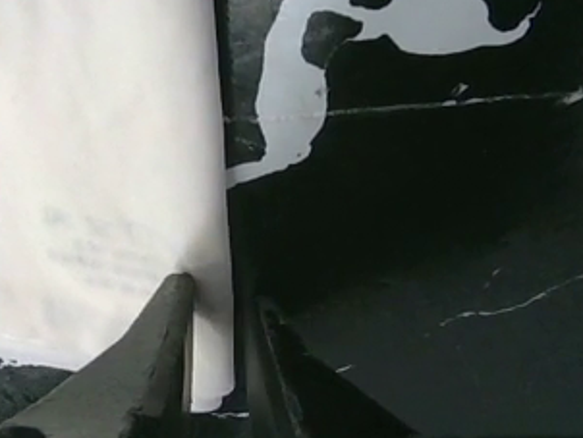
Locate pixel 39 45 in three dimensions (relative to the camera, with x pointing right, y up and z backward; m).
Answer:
(-0.043, 0.030, -0.127)

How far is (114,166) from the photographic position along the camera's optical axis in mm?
137

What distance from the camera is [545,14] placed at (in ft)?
0.34

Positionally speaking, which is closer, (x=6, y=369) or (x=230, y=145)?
(x=230, y=145)

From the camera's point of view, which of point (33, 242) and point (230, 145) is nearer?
point (230, 145)

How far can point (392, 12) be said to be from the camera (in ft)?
0.36

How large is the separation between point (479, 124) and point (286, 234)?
0.04 metres

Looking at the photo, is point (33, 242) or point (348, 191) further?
point (33, 242)

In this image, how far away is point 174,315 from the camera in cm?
12.2

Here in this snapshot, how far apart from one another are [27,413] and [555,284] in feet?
0.28

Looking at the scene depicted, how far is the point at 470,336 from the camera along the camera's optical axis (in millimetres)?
140

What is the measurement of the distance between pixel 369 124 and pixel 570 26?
32mm

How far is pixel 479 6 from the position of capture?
10.5cm

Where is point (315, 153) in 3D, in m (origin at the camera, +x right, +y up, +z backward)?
(0.004, 0.011, -0.126)

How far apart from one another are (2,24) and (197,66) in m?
0.04

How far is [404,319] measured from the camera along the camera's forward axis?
14.2 cm

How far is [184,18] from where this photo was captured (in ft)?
0.38

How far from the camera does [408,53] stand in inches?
4.40

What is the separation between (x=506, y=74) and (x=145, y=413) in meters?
0.07

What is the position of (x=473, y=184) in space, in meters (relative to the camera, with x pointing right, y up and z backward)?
(0.028, 0.006, -0.122)

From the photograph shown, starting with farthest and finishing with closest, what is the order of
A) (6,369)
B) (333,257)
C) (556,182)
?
(6,369) → (333,257) → (556,182)

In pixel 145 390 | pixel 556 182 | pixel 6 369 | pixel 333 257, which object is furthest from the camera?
pixel 6 369

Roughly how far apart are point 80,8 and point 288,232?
5.3 centimetres
